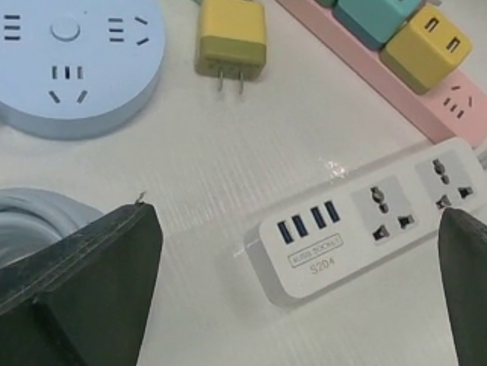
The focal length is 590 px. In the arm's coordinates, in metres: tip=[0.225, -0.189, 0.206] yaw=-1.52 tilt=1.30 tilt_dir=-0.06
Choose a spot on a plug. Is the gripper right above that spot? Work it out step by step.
Plug: at (377, 2)
Spot straight below the gripper: (183, 308)
Gap right in the image ≈ 0.089 m
Gap up in the image ≈ 0.175 m
Image right, in the arm's axes = (cos(yaw), sin(yaw)) = (cos(-1.52), sin(-1.52)) = (0.051, -0.999)
Image up, in the arm's axes = (-sin(yaw), cos(yaw)) = (0.999, 0.051)
Move = gap right * image right + gap up * image up = 0.089 * (0.051, -0.999) + 0.175 * (0.999, 0.051) = (0.179, -0.080) m
Target = tip + move = (0.225, -0.189) + (0.179, -0.080) = (0.404, -0.269) m
Length of the move = sqrt(0.179^2 + (-0.080)^2) = 0.196 m
Lined up (within 0.02 m)? 0.196 >= 0.02, so no
